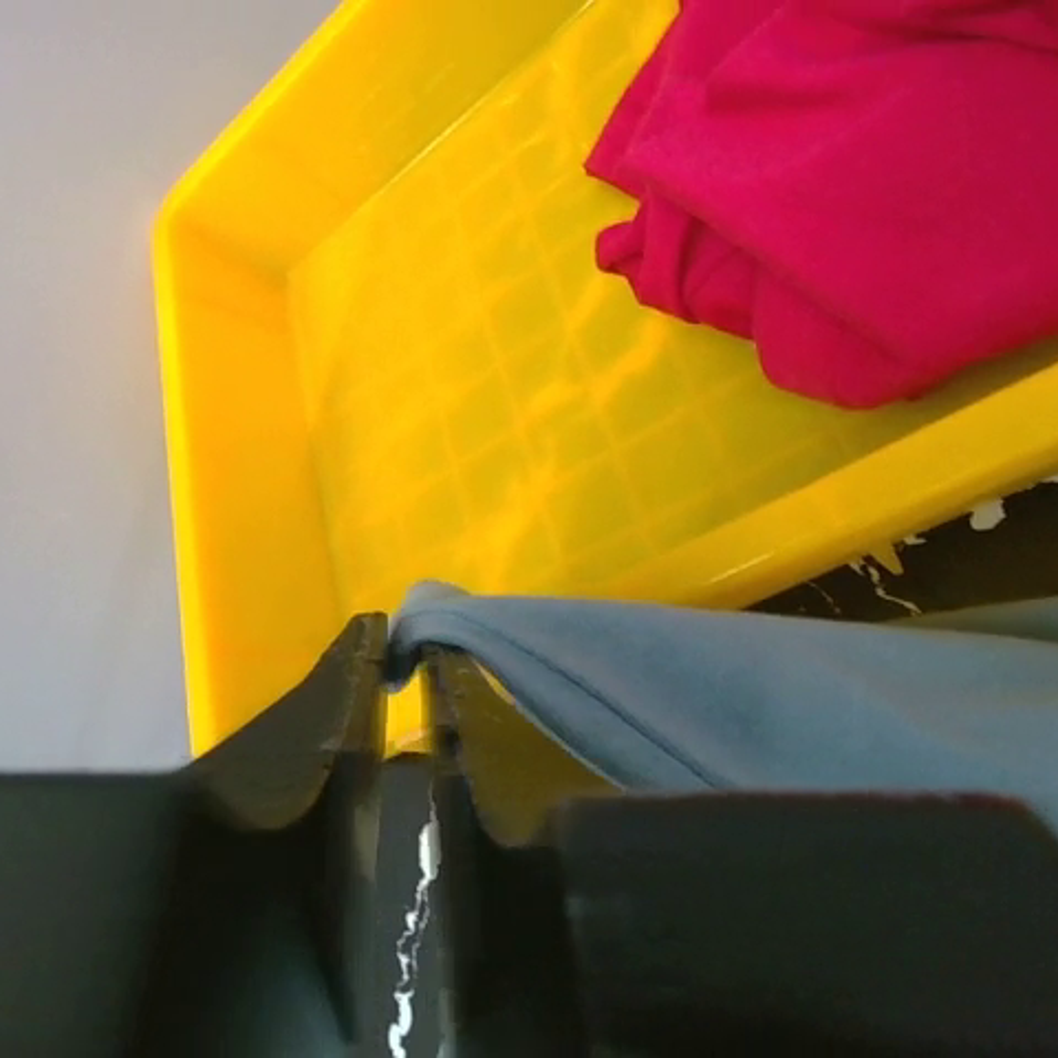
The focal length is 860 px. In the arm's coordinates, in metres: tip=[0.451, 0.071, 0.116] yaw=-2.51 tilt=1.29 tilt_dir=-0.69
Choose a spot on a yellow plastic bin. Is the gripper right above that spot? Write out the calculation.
Yellow plastic bin: at (413, 386)
Where the gripper would land: (664, 711)
Offset right in the image ≈ -0.082 m
Offset up in the image ≈ 0.121 m
Image right, in the arm's axes = (cos(yaw), sin(yaw)) = (cos(-2.51), sin(-2.51)) = (-0.807, -0.590)
Image up, in the arm's axes = (-sin(yaw), cos(yaw)) = (0.590, -0.807)
Move = offset right × image right + offset up × image up = -0.082 × (-0.807, -0.590) + 0.121 × (0.590, -0.807) = (0.138, -0.049) m
Goal = tip + move = (0.451, 0.071) + (0.138, -0.049) = (0.589, 0.022) m
Length of the move = √(0.138² + (-0.049)²) = 0.146 m
Lined up (within 0.02 m)? 0.146 ≥ 0.02, so no
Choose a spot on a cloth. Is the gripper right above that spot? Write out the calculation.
Cloth: at (873, 181)
Where the gripper would land: (664, 711)
Offset right in the image ≈ 0.080 m
Offset up in the image ≈ 0.082 m
Image right, in the arm's axes = (cos(yaw), sin(yaw)) = (cos(-2.51), sin(-2.51)) = (-0.807, -0.590)
Image up, in the arm's axes = (-sin(yaw), cos(yaw)) = (0.590, -0.807)
Move = offset right × image right + offset up × image up = 0.080 × (-0.807, -0.590) + 0.082 × (0.590, -0.807) = (-0.016, -0.113) m
Goal = tip + move = (0.451, 0.071) + (-0.016, -0.113) = (0.435, -0.042) m
Length of the move = √((-0.016)² + (-0.113)²) = 0.114 m
Lined up (within 0.02 m)? 0.114 ≥ 0.02, so no
